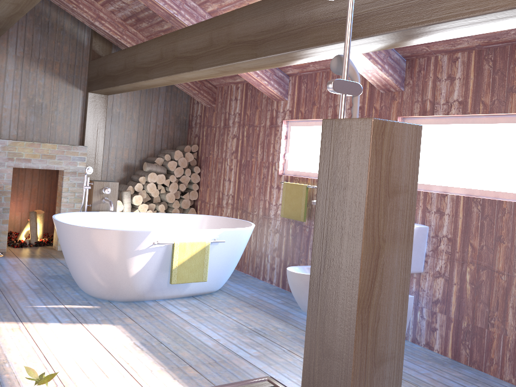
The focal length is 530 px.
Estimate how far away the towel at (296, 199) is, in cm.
530.5
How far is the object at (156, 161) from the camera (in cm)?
716.4
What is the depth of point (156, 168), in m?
6.89
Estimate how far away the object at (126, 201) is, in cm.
669.2
